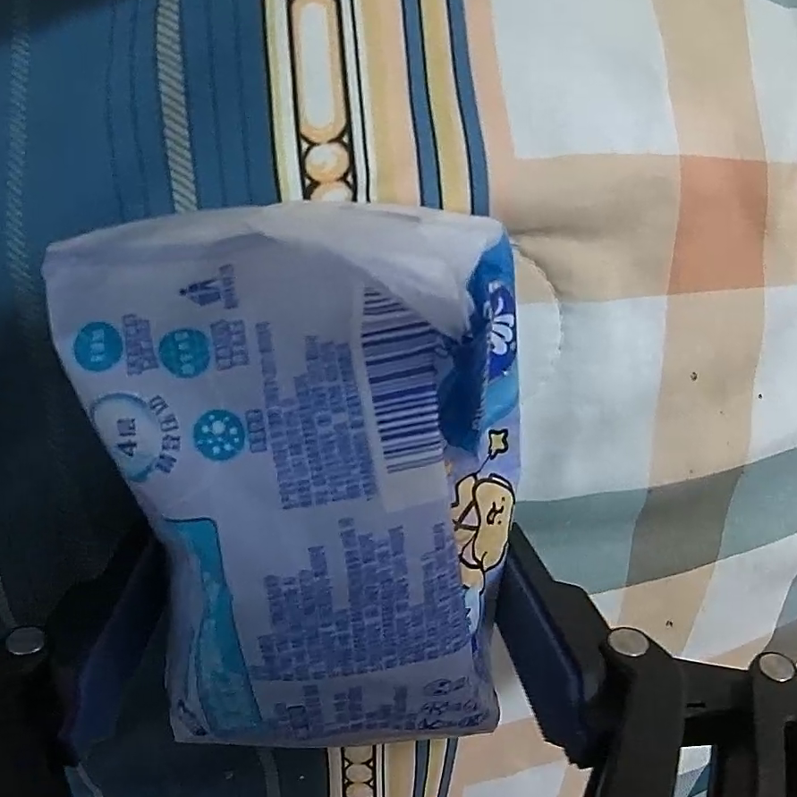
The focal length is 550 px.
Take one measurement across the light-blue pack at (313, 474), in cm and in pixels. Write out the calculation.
Actual span ≈ 7.0 cm
Edge pixels: (134, 491), (517, 455)
Span in pixels = √((517 − 134)² + (491 − 455)²) = 385 px
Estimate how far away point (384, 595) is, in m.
0.095
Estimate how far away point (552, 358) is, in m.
0.116
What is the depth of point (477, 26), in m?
0.098
